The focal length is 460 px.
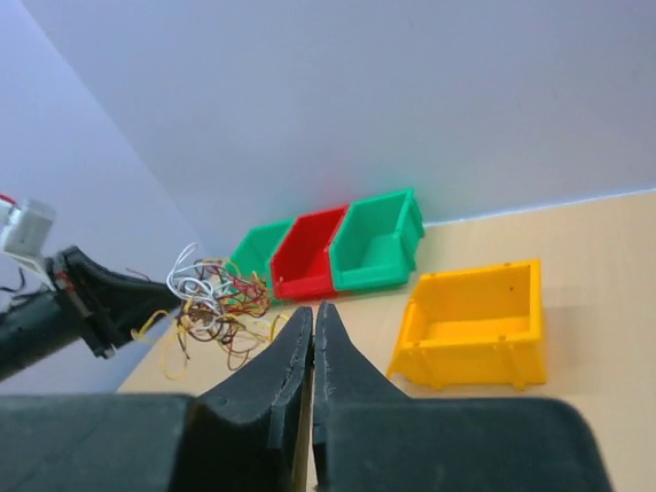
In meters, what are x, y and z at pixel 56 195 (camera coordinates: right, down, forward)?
(-0.503, -0.094, 0.842)

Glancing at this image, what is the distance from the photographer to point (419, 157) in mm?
731

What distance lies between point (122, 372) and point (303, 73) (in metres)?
0.661

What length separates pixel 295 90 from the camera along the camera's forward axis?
740 mm

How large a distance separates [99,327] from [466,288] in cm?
39.6

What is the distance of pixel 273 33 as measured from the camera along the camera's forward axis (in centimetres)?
69.2

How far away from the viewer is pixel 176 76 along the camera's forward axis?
81.6 centimetres

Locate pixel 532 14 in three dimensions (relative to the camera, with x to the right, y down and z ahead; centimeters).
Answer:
(24.7, -28.0, 54.6)

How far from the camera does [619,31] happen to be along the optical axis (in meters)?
0.522

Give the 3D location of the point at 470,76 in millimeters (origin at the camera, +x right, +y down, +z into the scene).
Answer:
(195, -232, 619)

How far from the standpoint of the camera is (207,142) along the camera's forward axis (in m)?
0.891

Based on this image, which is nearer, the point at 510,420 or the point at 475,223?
the point at 510,420

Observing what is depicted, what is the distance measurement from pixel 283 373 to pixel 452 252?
643mm

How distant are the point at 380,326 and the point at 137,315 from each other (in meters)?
0.328

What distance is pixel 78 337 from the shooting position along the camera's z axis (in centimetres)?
41.2

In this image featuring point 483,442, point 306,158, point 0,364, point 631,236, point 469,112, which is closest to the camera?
point 483,442

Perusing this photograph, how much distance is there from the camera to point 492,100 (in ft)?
2.063

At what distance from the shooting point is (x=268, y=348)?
0.344ft

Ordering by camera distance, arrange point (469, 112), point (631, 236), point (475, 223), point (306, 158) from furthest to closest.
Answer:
1. point (306, 158)
2. point (475, 223)
3. point (469, 112)
4. point (631, 236)

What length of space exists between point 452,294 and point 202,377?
427 mm

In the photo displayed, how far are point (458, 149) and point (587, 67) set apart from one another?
19.8 cm

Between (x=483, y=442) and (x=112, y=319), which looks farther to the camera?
(x=112, y=319)

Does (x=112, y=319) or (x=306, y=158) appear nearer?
(x=112, y=319)
